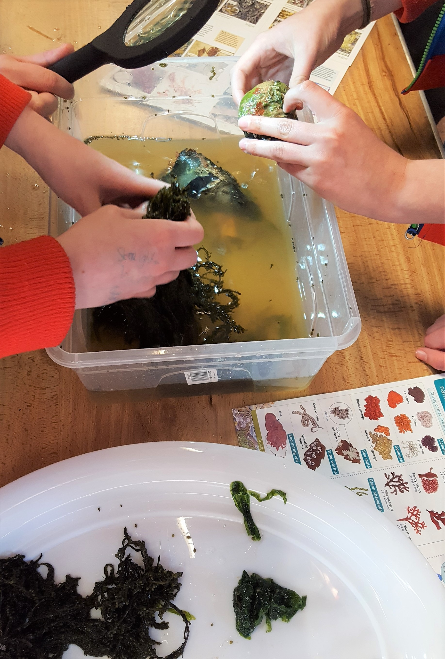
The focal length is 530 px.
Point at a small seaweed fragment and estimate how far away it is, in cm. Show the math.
Pixel: (263, 603)
Endpoints: (233, 606), (306, 598)
Span in pixels = sqrt((306 - 233)**2 + (606 - 598)**2) = 73 px
Physical span ~ 6.0 cm
Distance = focal length * physical span / span in pixels = 530 * 6.0 / 73 = 43.6 cm
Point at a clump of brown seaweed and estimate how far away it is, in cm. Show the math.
Pixel: (176, 298)
Endpoints: (162, 346), (186, 192)
Span in pixels = sqrt((186 - 162)**2 + (346 - 192)**2) = 156 px
Physical span ~ 15.2 cm
Distance = focal length * physical span / span in pixels = 530 * 15.2 / 156 = 51.6 cm
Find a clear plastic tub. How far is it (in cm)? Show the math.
Pixel: (306, 213)
Endpoints: (140, 70), (266, 389)
Span in pixels = sqrt((266 - 140)**2 + (389 - 70)**2) = 343 px
Physical span ~ 34.1 cm
Distance = focal length * physical span / span in pixels = 530 * 34.1 / 343 = 52.7 cm
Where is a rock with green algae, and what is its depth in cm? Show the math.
Pixel: (265, 104)
Endpoints: (244, 134), (281, 82)
Span in pixels = sqrt((281 - 244)**2 + (134 - 82)**2) = 64 px
Physical span ~ 5.9 cm
Distance = focal length * physical span / span in pixels = 530 * 5.9 / 64 = 48.9 cm
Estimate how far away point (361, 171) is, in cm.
44.5
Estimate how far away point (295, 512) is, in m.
0.44
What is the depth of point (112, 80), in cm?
59.4
